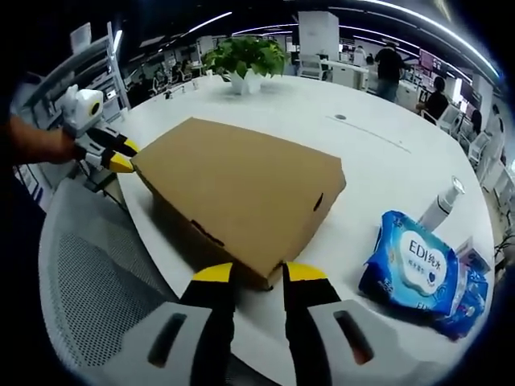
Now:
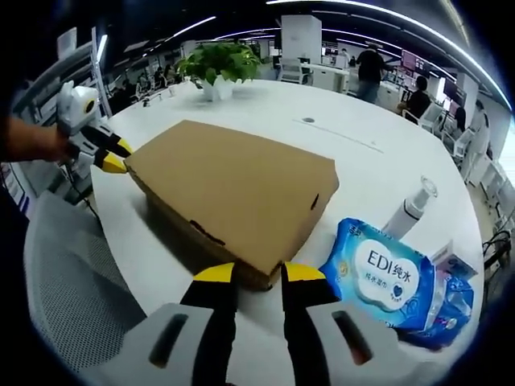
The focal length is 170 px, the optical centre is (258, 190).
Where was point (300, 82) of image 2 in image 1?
[320, 78]
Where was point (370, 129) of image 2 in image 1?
[396, 128]
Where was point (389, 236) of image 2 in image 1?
[424, 228]
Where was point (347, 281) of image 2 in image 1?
[394, 267]
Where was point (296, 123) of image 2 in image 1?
[328, 120]
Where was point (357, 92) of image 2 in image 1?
[376, 90]
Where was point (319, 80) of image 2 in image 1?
[339, 77]
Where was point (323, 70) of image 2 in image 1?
[343, 67]
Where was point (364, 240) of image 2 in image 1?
[405, 231]
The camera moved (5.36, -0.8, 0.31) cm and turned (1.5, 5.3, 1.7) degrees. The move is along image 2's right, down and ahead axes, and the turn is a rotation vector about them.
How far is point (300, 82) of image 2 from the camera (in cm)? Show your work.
Match in image 1: (320, 78)
Lens distortion: too large to triangulate
Depth ≈ 268.2 cm
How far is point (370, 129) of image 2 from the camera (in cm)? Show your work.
Match in image 1: (396, 128)
Lens distortion: too large to triangulate
Depth ≈ 46.5 cm
